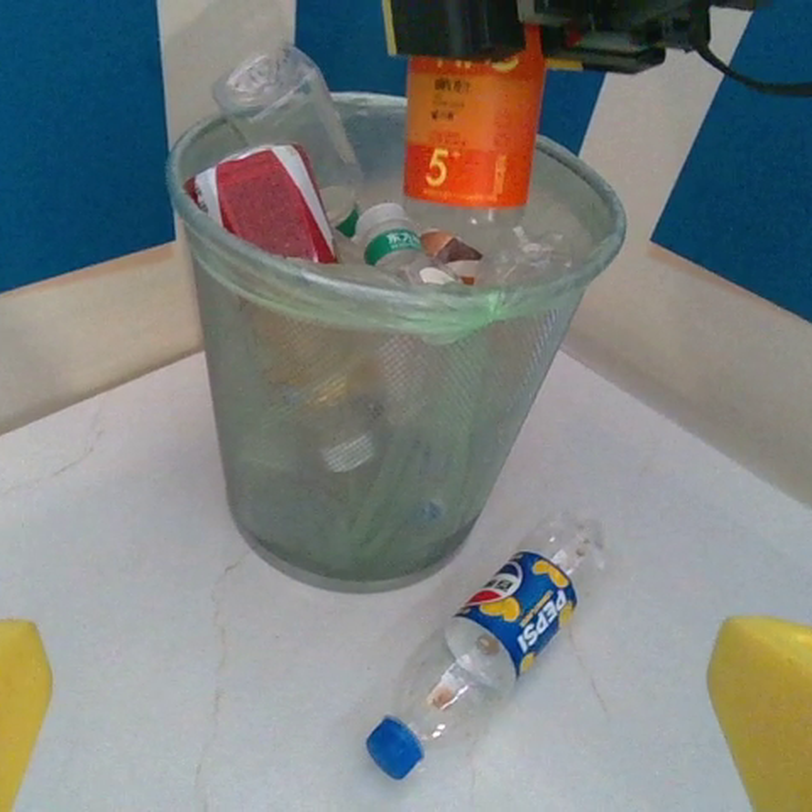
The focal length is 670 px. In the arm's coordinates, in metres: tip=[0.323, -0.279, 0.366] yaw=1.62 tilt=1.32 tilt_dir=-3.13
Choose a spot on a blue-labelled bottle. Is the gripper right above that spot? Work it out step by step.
Blue-labelled bottle: pixel (466, 669)
Going straight down, the gripper lands: below the image
Offset right in the image ≈ 0.092 m
Offset up in the image ≈ 0.160 m
Image right, in the arm's axes = (cos(yaw), sin(yaw)) = (cos(1.62), sin(1.62)) = (-0.049, 0.999)
Image up, in the arm's axes = (-sin(yaw), cos(yaw)) = (-0.999, -0.049)
Move = offset right × image right + offset up × image up = 0.092 × (-0.049, 0.999) + 0.160 × (-0.999, -0.049) = (-0.164, 0.084) m
New position = tip + move = (0.323, -0.279) + (-0.164, 0.084) = (0.159, -0.195) m
Distance to move = √((-0.164)² + 0.084²) = 0.184 m
Lined up (within 0.02 m)? 0.184 ≥ 0.02, so no
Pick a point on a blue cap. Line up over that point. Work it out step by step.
Blue cap: pixel (395, 748)
Going straight down, the gripper lands: below the image
Offset right in the image ≈ 0.047 m
Offset up in the image ≈ 0.112 m
Image right, in the arm's axes = (cos(yaw), sin(yaw)) = (cos(1.62), sin(1.62)) = (-0.049, 0.999)
Image up, in the arm's axes = (-sin(yaw), cos(yaw)) = (-0.999, -0.049)
Move = offset right × image right + offset up × image up = 0.047 × (-0.049, 0.999) + 0.112 × (-0.999, -0.049) = (-0.114, 0.041) m
New position = tip + move = (0.323, -0.279) + (-0.114, 0.041) = (0.209, -0.238) m
Distance to move = √((-0.114)² + 0.041²) = 0.121 m
Lined up before the move (within 0.02 m)? 0.121 ≥ 0.02, so no
